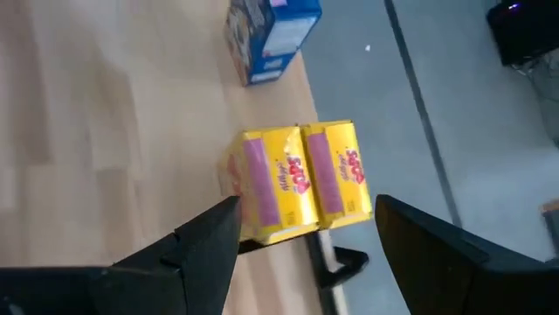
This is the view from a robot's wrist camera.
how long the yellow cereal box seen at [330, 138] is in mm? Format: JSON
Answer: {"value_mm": 71}
